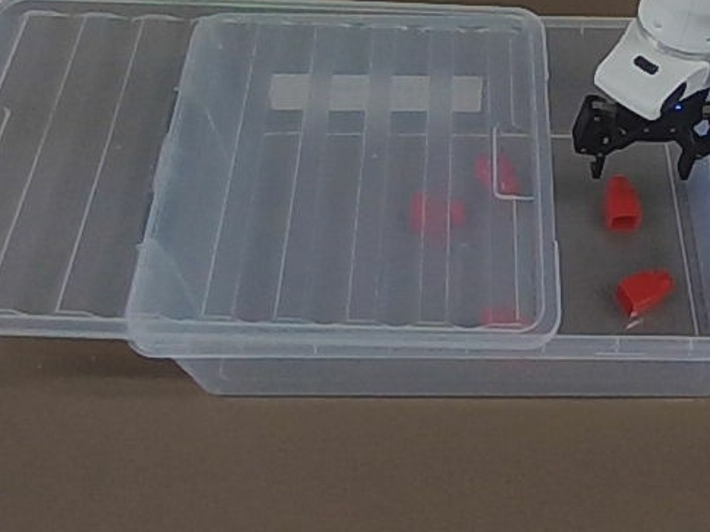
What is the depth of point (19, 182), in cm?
82.8
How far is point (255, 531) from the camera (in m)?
0.829
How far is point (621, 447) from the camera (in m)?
0.879
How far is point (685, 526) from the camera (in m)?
0.838
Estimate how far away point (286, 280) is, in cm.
77.7
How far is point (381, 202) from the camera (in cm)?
82.9
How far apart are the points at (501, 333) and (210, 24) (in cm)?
46.4
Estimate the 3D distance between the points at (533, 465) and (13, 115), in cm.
60.7
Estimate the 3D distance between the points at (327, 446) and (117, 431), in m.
0.206
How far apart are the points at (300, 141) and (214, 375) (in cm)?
25.7
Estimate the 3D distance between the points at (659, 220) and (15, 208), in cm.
66.6
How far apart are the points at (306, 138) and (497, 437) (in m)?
0.347
